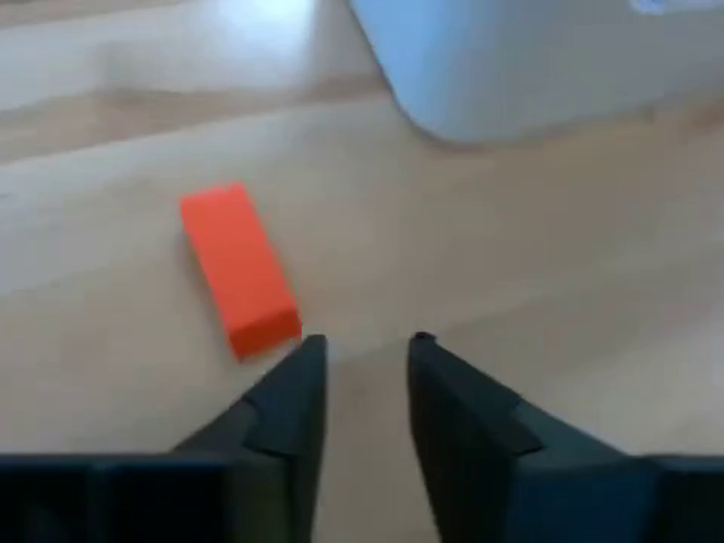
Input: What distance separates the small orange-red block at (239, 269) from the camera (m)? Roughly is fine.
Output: approx. 0.13 m
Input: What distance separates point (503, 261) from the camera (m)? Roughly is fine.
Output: approx. 0.15 m
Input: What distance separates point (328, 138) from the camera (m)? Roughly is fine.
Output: approx. 0.16 m
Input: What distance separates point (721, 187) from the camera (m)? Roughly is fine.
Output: approx. 0.18 m
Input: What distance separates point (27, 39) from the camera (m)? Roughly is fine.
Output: approx. 0.16 m
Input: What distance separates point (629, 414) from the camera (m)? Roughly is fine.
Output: approx. 0.14 m
